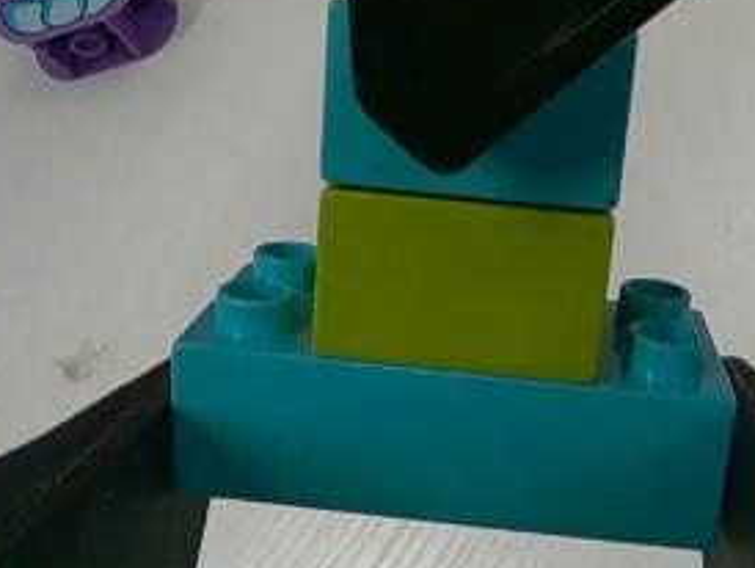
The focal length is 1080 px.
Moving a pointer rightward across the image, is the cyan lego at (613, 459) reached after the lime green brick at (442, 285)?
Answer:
yes
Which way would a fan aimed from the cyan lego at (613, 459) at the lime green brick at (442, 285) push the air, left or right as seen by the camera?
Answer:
left
